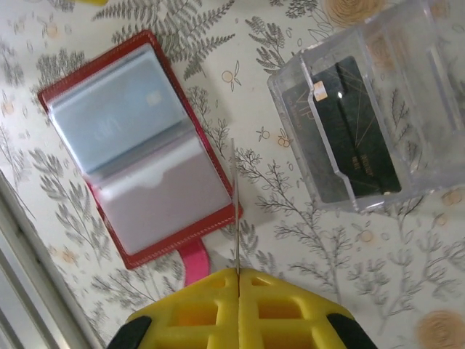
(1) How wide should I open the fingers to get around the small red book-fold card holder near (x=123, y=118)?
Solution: 3.9 in
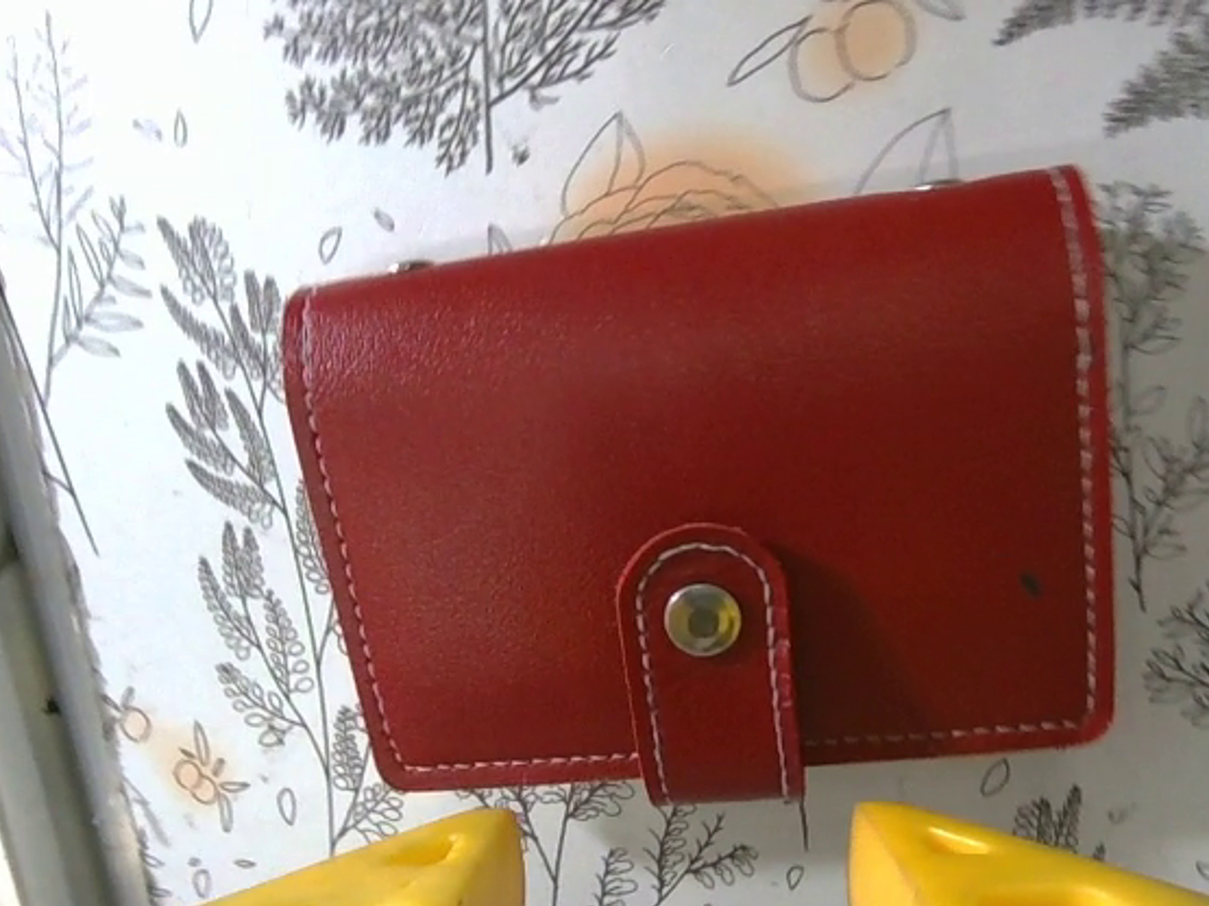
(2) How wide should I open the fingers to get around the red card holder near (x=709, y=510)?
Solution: 4.0 in
